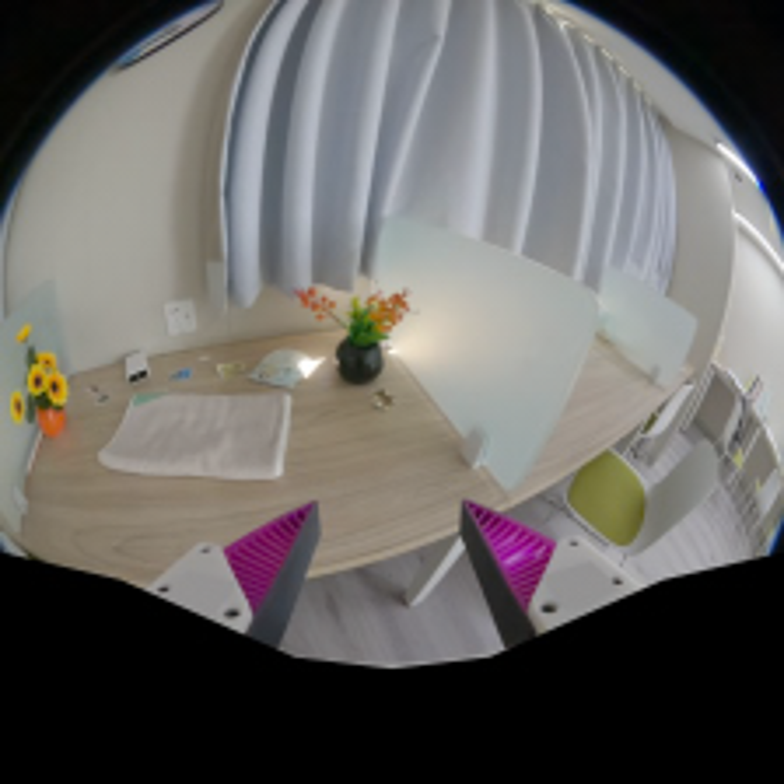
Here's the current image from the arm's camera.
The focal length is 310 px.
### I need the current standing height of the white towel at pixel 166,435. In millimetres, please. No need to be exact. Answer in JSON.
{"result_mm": 28}

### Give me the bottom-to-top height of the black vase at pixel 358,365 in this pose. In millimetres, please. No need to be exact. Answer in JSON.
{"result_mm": 78}

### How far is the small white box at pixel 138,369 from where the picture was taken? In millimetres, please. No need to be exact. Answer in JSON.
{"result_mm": 539}

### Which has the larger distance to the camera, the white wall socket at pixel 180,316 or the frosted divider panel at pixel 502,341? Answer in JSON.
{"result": "white wall socket"}

